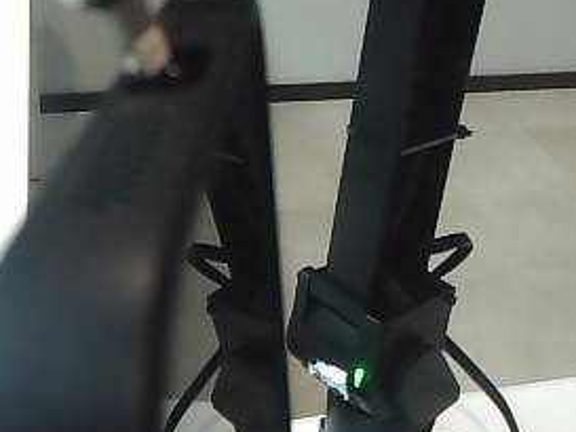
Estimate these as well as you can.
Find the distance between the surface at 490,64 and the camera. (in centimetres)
About 261 centimetres.
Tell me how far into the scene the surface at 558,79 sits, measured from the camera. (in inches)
About 106 inches.
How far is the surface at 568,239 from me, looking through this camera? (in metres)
About 2.10 metres.
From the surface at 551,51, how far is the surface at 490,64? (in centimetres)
About 18 centimetres.
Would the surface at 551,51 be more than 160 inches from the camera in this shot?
No.
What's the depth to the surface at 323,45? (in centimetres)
About 255 centimetres.
